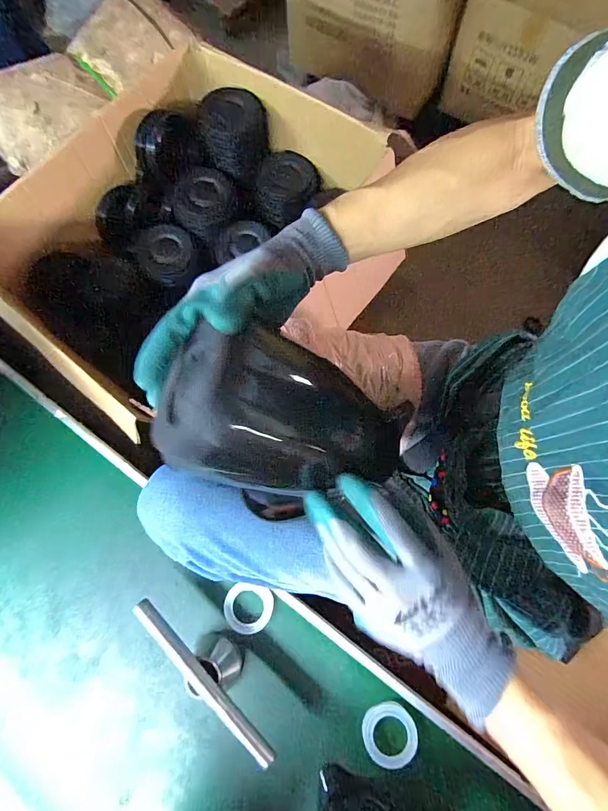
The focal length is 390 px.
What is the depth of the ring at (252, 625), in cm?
47.3
